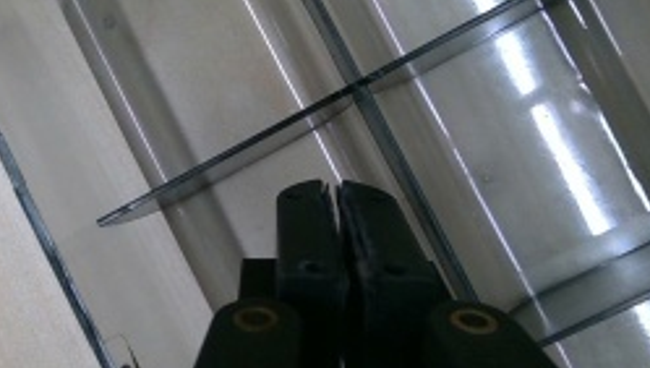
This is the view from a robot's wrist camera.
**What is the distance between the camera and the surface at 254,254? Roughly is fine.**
5 inches.

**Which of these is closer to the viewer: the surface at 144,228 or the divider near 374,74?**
The divider near 374,74.

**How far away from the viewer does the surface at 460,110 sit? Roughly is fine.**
5 inches.

